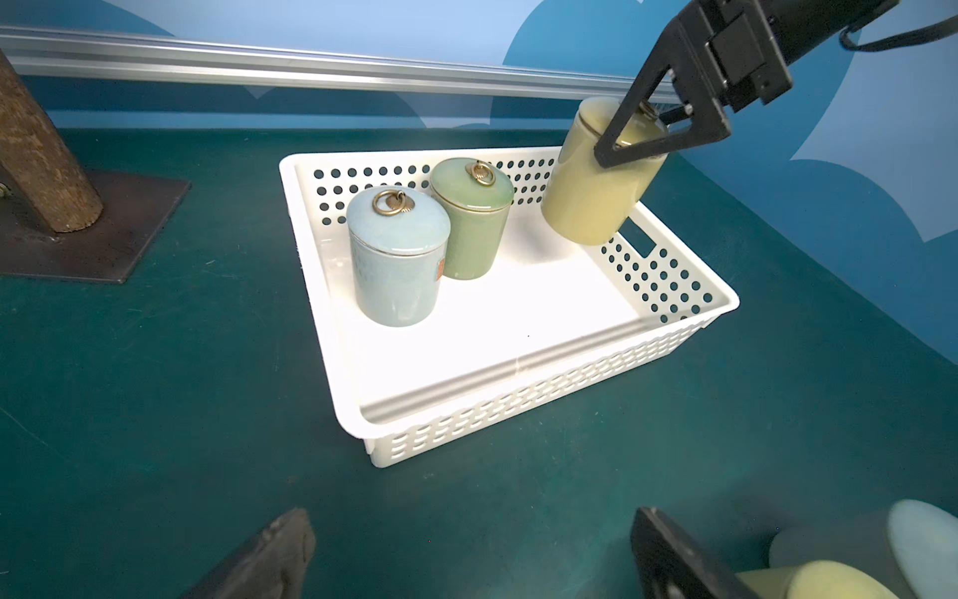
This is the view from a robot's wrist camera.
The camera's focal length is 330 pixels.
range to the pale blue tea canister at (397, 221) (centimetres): 24
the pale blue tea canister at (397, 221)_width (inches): 3
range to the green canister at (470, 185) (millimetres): 287
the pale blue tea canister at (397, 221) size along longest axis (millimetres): 106
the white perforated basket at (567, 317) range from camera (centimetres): 34
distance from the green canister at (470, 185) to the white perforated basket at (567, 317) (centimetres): 15
